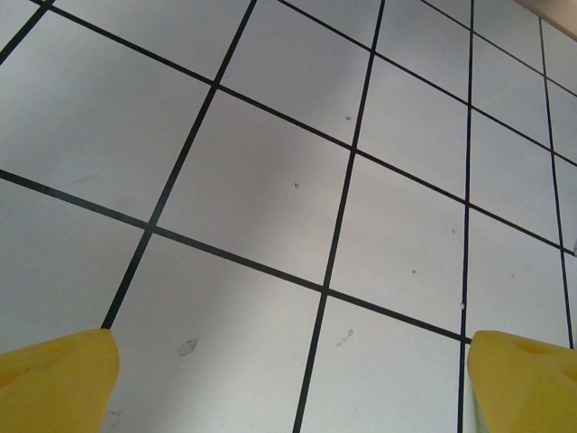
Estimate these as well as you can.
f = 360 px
<question>The surface at (26,327) and the surface at (368,245): which one is nearer to the camera? Reply in plain English.</question>
<answer>Out of the surface at (26,327) and the surface at (368,245), closest to the camera is the surface at (26,327).</answer>
<question>Measure how far the surface at (352,71) and the surface at (349,357) are from each other. No need to be exact. Reply in plain English.</question>
<answer>The vector from the surface at (352,71) to the surface at (349,357) has a length of 8 inches.</answer>
<question>closest to cam between the surface at (234,124) and the surface at (532,43)? Reply in plain English.</question>
<answer>Depth-wise, of the surface at (234,124) and the surface at (532,43), the nearer is the surface at (234,124).</answer>
<question>depth of the surface at (352,71) relative to the surface at (533,411), how much more
No need to be exact. Reply in plain English.</question>
<answer>Relative to the camera, the surface at (352,71) is deeper than the surface at (533,411) by 8 inches.</answer>
